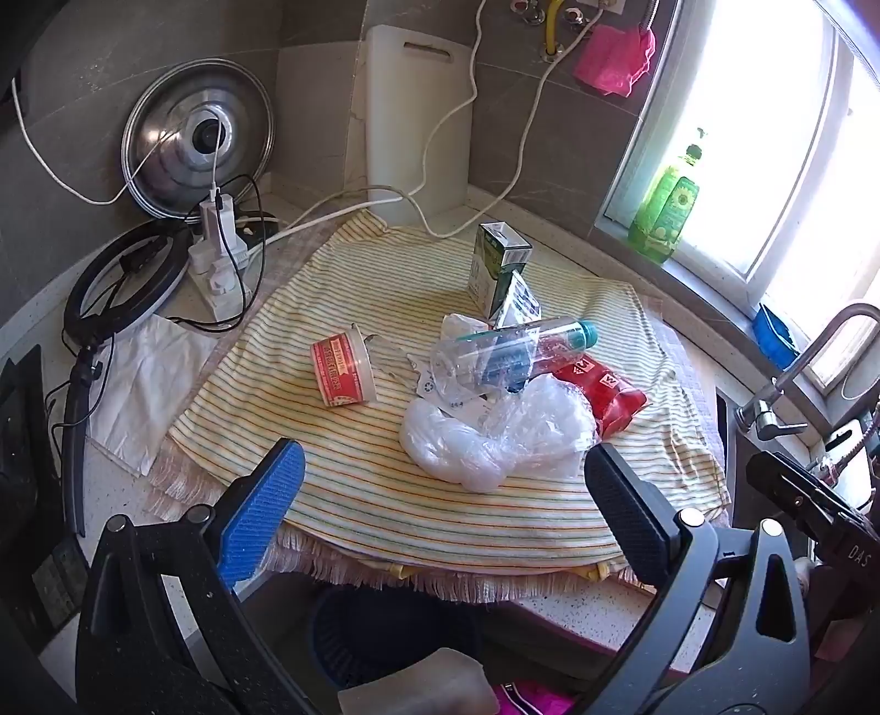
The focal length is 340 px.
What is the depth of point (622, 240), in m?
0.57
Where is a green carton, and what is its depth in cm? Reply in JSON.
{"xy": [498, 264], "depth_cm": 37.8}
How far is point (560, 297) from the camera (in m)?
0.51
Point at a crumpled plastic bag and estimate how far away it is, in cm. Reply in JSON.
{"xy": [484, 440], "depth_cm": 28.0}
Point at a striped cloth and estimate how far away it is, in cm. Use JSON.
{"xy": [384, 495], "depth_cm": 25.8}
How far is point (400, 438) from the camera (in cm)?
29.2
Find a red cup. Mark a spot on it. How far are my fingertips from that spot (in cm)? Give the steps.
Where the fingertips would meet: at (440, 439), depth: about 13.1 cm
Red cup: at (341, 371), depth: about 27.4 cm
Forward = object depth - fingertip depth = 27.4 - 13.1 = 14.3 cm
Right of the fingertips: about -8.2 cm
Down from the fingertips: about -1.8 cm
Total distance = sqrt(forward^2 + right^2 + down^2) = sqrt(14.3^2 + (-8.2)^2 + (-1.8)^2) = 16.6 cm
